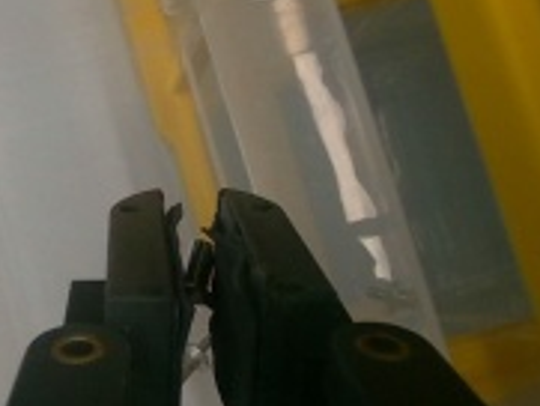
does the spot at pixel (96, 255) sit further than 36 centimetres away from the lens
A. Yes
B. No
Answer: B
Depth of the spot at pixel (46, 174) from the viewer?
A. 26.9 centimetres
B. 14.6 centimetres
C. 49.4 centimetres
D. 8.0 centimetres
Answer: A
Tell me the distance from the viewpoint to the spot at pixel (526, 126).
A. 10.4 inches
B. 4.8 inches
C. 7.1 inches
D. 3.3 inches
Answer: D
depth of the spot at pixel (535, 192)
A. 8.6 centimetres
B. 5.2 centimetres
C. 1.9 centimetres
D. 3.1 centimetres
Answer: A
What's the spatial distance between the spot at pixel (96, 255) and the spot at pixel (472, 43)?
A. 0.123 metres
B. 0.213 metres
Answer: B
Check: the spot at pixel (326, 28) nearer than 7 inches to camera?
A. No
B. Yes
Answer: B
